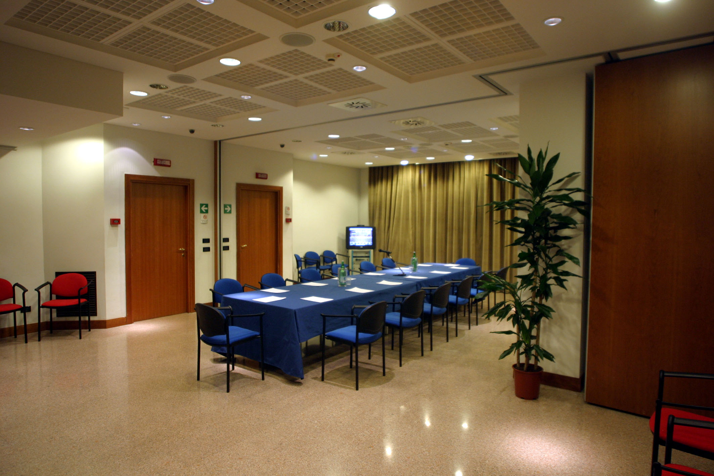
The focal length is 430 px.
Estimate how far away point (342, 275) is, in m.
5.516
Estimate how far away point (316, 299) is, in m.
4.547
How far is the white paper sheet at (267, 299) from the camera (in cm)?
457.4
